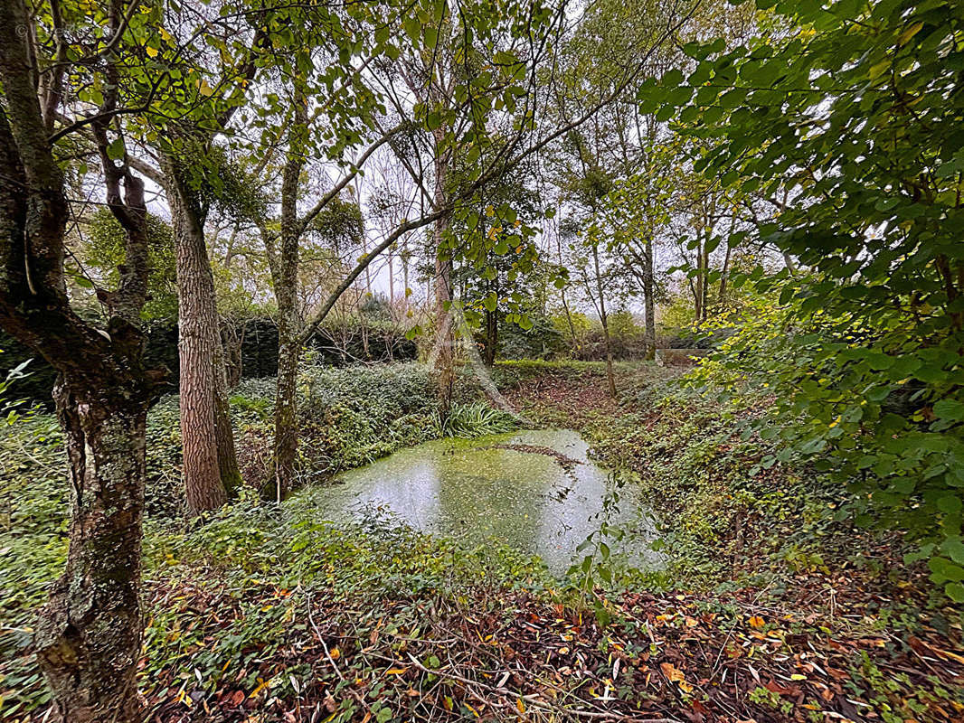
* **the mossy tree trunk at pixel (199, 358) span across:** 1.5ft
* **the mossy tree trunk at pixel (199, 358) distance to camera:** 15.9ft
